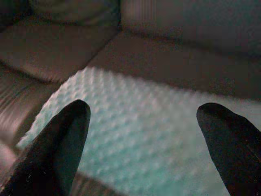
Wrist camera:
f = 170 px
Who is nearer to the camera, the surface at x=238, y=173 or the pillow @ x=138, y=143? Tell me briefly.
The surface at x=238, y=173, I think.
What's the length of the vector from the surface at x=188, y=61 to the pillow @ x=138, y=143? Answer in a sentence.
It comes to 26.8 cm.
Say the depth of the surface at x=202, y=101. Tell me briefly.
24.0 cm from the camera.
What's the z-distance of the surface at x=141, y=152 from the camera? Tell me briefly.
Roughly 21.3 cm from the viewpoint.
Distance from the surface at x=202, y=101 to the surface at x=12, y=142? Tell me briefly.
Straight line: 45.9 cm.
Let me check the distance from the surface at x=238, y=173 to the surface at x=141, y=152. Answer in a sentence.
I'd say 15.3 cm.
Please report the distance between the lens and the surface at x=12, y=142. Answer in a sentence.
It's 41.7 cm away.
